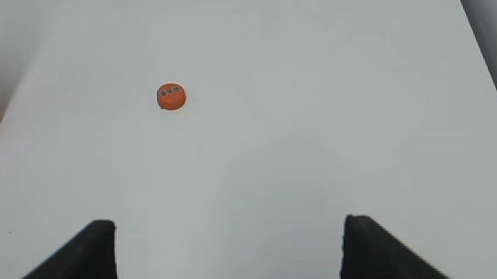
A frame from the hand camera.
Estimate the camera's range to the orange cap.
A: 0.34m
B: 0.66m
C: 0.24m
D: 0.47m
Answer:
D
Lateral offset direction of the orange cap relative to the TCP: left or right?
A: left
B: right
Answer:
A
